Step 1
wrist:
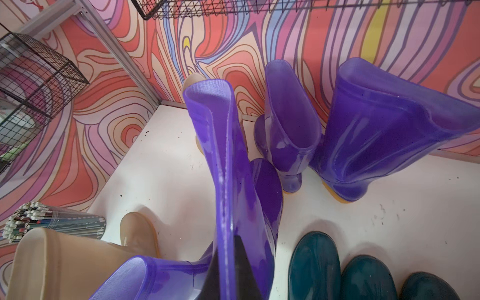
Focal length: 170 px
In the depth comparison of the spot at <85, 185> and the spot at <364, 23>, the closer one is the spot at <364, 23>.
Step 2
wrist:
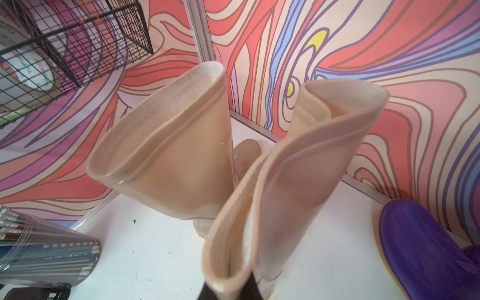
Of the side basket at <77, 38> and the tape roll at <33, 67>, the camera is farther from the side basket.
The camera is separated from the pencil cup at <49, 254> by 27.6 centimetres.
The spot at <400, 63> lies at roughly 23.7 centimetres from the camera.
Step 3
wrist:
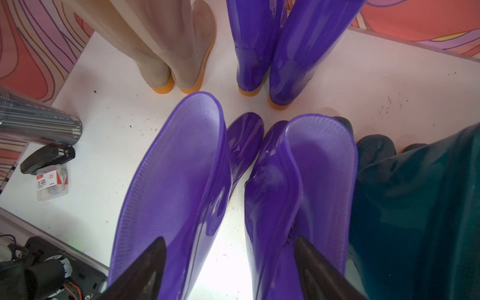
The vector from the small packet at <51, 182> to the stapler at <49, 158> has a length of 5.1 centimetres.
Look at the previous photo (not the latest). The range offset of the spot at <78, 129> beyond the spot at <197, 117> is 21.6 centimetres.
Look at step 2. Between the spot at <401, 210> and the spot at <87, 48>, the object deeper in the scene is the spot at <87, 48>.
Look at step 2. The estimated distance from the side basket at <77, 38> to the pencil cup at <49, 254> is 35.8 centimetres.
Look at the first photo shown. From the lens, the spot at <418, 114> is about 19.0 centimetres away.
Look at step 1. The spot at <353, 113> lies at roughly 24.2 centimetres from the camera.
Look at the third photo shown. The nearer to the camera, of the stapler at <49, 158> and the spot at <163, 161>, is the spot at <163, 161>.
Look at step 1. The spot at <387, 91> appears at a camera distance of 20.9 centimetres.
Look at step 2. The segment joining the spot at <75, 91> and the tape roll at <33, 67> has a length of 15.6 centimetres.
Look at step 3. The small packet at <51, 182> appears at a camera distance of 38.0 centimetres.
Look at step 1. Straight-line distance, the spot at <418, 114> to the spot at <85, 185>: 88.8 centimetres.
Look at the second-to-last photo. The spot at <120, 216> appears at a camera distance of 40.0 centimetres.
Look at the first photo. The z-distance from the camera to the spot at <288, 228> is 40.3 centimetres.
